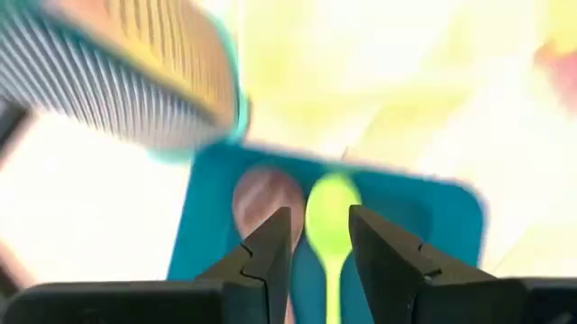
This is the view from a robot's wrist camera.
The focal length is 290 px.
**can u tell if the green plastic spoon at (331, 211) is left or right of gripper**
Right for the green plastic spoon at (331, 211).

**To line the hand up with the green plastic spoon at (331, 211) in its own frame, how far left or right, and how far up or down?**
Shift 2.1 cm to the right and 5.7 cm down.

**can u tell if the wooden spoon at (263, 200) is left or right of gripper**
Left for the wooden spoon at (263, 200).

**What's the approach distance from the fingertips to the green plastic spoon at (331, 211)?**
Approx. 10.5 cm.

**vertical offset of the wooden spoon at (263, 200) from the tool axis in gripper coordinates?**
The gripper's vertical error to the wooden spoon at (263, 200), expressed in its own frame, is 5.1 cm down.

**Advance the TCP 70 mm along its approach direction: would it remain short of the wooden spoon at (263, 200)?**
yes

